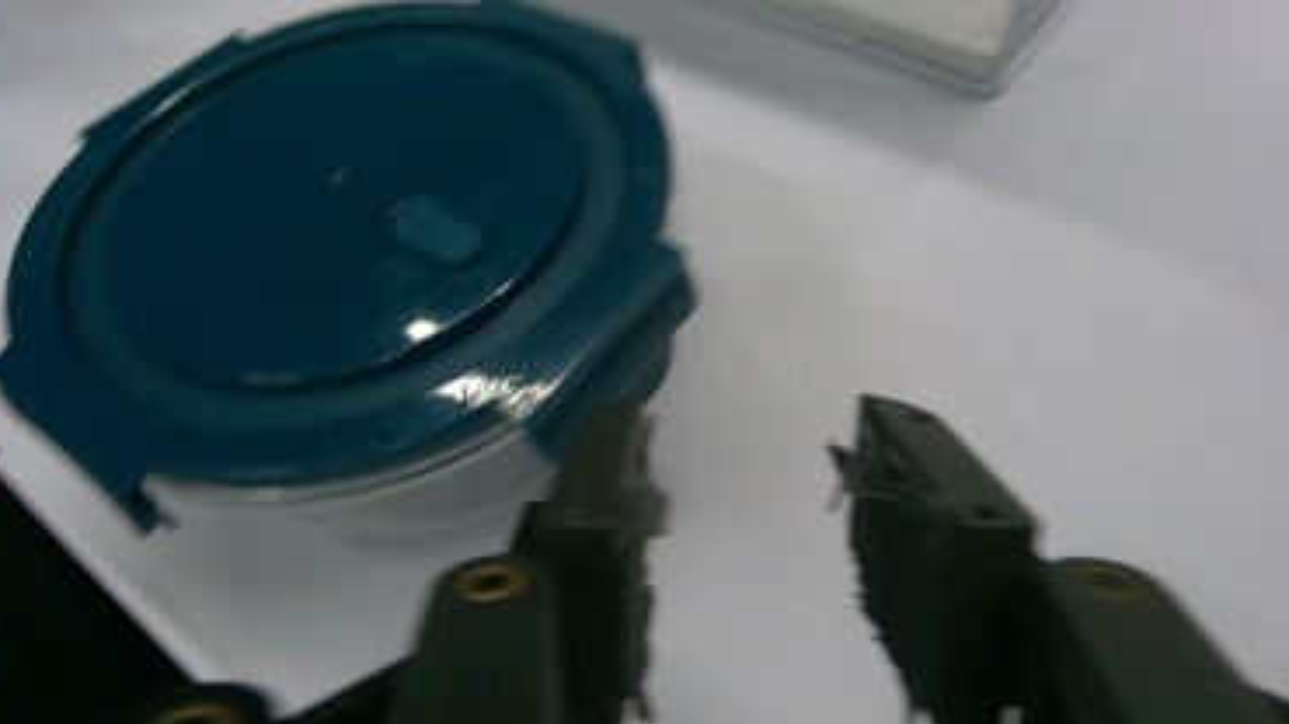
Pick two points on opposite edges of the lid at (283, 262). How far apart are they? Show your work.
Physical size ≈ 14.5 cm
Edge pixels: (13, 326), (667, 172)
Apparent size = √((667 − 13)² + (326 − 172)²) = 672 px
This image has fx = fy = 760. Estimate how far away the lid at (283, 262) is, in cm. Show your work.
Distance from the camera = focal length × physical size / apparent size = 760 × 14.5 / 672 = 16.4 cm
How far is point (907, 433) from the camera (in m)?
0.091
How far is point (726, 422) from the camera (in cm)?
21.4
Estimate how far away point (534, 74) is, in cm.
18.9
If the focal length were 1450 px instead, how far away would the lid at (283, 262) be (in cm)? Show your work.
Distance from the camera = focal length × physical size / apparent size = 1450 × 14.5 / 672 = 31.3 cm
